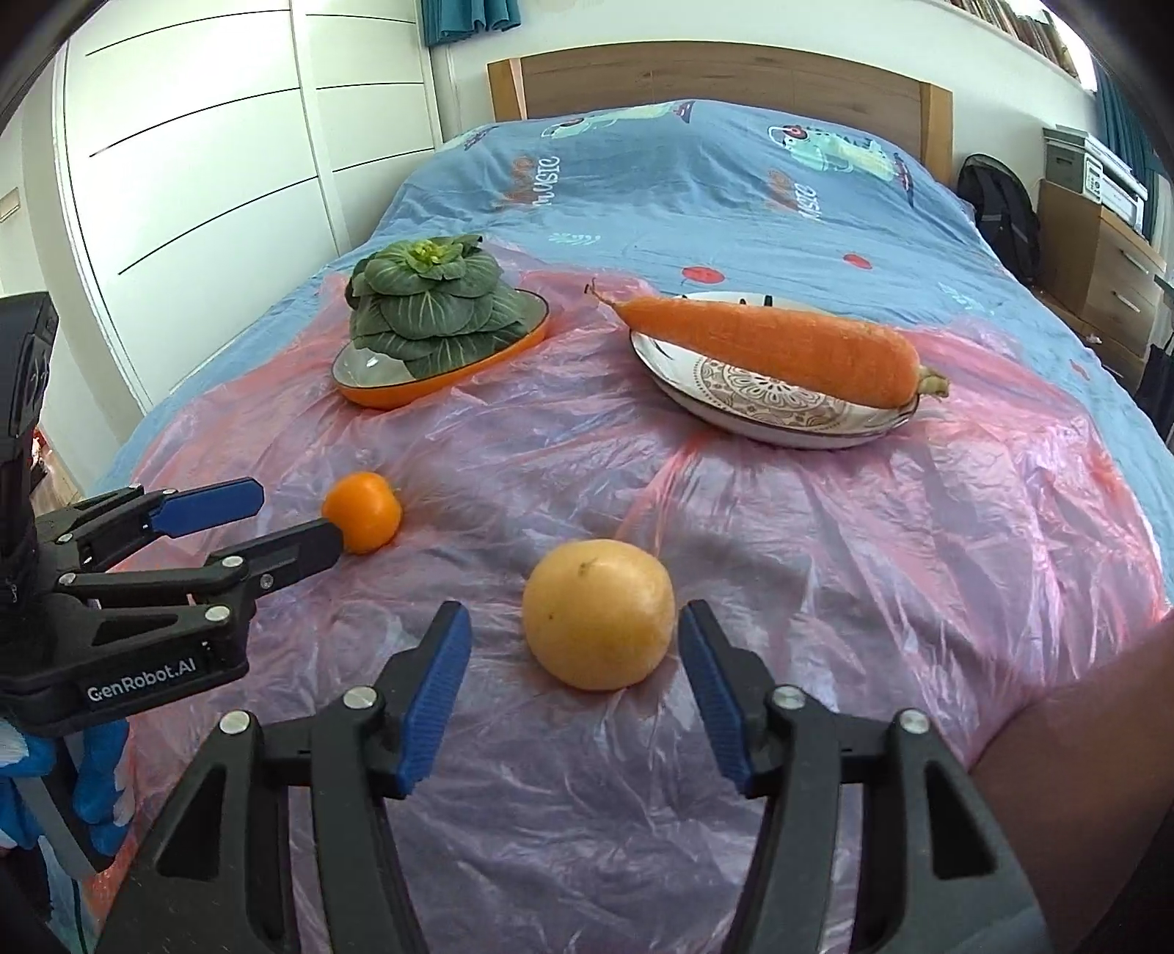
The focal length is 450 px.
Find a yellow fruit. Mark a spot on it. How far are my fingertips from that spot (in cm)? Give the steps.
Where the fingertips would meet: pixel (577, 617), depth ≈ 12.9 cm
Yellow fruit: pixel (596, 601), depth ≈ 12.9 cm
Ahead = object depth - fingertip depth = 12.9 - 12.9 = 0.0 cm
Right of the fingertips ≈ 0.6 cm
Down from the fingertips ≈ -0.5 cm
Distance = √(ahead² + right² + down²) = √(0.0² + 0.6² + (-0.5)²) = 0.8 cm
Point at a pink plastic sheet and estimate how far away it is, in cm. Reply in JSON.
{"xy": [952, 568], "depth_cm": 13.3}
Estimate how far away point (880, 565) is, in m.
0.14
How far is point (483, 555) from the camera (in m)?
0.18
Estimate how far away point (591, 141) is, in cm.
74.6
